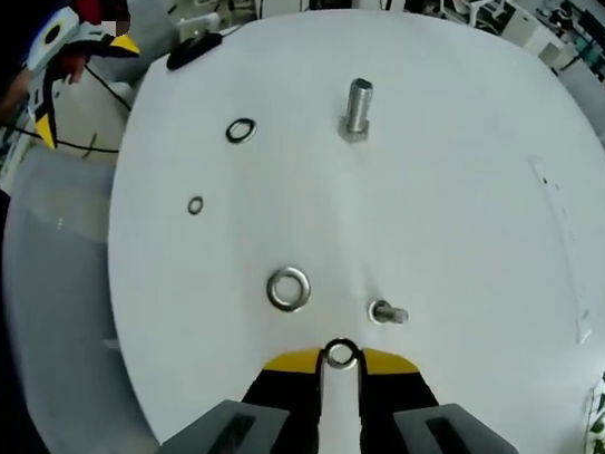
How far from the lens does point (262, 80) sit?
264mm

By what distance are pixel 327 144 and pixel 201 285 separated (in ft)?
0.58

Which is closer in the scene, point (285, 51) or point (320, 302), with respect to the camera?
point (320, 302)

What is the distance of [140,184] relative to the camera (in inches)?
9.23

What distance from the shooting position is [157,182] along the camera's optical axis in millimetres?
231

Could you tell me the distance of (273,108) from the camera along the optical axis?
24.5 centimetres

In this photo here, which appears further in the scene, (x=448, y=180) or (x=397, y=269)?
(x=448, y=180)

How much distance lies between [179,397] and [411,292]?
24.1 centimetres

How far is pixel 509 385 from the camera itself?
133mm

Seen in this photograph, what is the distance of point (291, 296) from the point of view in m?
0.18

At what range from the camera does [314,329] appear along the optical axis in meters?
0.17

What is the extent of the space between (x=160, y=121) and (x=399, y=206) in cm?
32.1

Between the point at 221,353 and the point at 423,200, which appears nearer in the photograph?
the point at 221,353

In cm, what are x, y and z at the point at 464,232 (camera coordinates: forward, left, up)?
(18.7, -15.2, -0.3)

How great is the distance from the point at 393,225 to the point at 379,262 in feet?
0.12

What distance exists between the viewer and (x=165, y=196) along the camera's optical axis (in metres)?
0.22

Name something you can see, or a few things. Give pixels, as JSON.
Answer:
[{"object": "small washer", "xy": [342, 355]}, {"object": "small bolt", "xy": [389, 312]}]

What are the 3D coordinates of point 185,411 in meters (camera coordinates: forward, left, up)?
(0.158, 0.123, -0.173)
